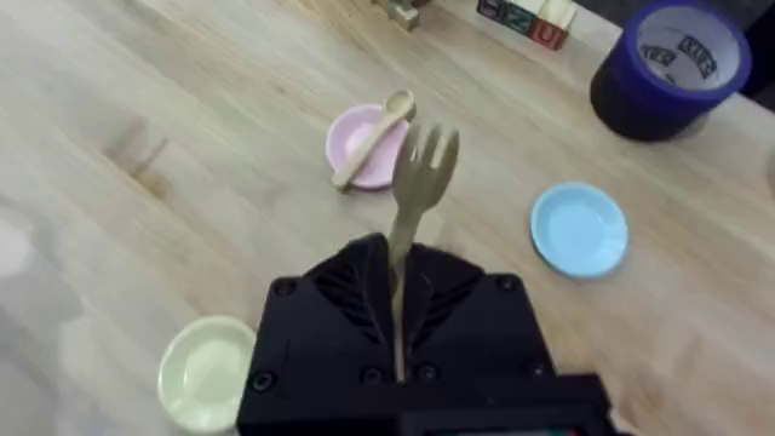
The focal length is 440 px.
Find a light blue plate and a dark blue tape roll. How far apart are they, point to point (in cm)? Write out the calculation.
Light blue plate: at (579, 228), depth ≈ 37.3 cm
Dark blue tape roll: at (670, 67), depth ≈ 40.4 cm
Difference in the image plane ≈ 17.5 cm
Depth difference = 40.4 − 37.3 = 3.1 cm
Distance = √(difference in the image plane² + depth difference²) = √(17.5² + 3.1²) = 17.8 cm
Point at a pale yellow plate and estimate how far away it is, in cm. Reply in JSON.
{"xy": [208, 371], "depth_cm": 33.3}
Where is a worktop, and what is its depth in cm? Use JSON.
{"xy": [144, 98], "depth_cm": 41.2}
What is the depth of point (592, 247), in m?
0.367
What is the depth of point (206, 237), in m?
0.371
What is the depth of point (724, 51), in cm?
35.9
